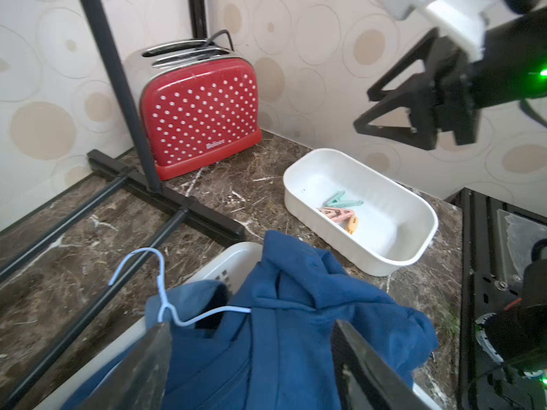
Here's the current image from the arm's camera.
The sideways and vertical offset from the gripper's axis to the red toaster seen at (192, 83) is 10.1 cm to the left and 8.4 cm up.
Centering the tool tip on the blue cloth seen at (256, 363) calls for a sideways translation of 0.5 cm to the right.
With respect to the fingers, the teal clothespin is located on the right.
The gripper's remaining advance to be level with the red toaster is 38.7 cm.
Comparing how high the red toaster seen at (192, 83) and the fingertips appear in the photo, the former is higher.
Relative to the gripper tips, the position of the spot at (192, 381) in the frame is lower.
